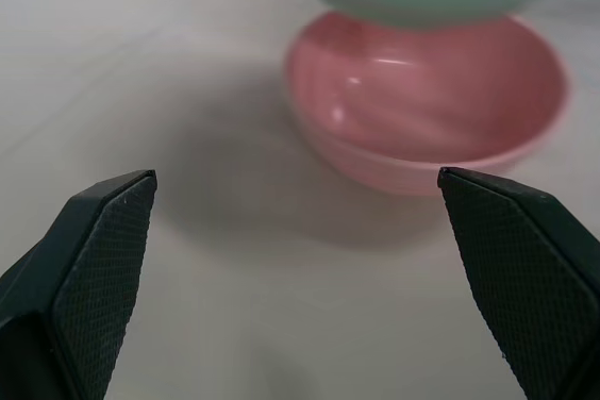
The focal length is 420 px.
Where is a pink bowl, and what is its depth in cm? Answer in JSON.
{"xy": [431, 102], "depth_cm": 25.0}
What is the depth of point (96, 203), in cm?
7.4
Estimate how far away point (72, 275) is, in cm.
6.1
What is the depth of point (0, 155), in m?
0.282
